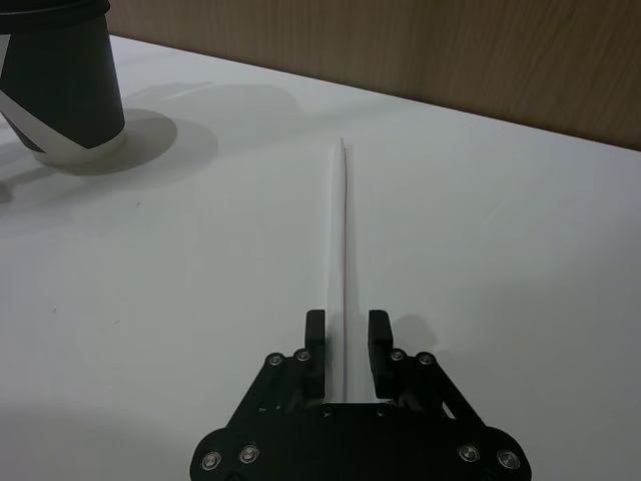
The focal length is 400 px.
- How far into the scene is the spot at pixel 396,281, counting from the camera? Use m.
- Around 0.218 meters.
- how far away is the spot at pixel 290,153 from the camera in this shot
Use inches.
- Approximately 12.1 inches.
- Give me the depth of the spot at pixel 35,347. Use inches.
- The depth is 7.5 inches.
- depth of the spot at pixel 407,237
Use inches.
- Estimated at 9.6 inches.
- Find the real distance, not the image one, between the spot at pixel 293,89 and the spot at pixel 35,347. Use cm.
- That's roughly 30.4 centimeters.
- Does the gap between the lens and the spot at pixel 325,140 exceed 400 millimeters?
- no
